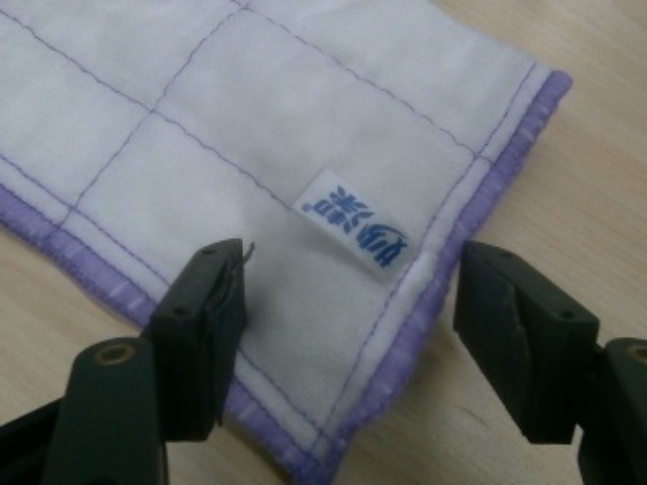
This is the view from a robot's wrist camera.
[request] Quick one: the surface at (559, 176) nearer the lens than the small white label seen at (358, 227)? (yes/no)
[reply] no
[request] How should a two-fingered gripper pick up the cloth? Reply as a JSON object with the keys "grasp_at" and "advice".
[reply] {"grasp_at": "the corner nearest the gripper", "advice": "Pinch the edge between the fingers and lift slowly, as the cloth will bend and hang down."}
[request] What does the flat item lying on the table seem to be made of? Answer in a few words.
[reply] Soft woven fabric
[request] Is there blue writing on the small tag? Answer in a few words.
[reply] Yes, there is.
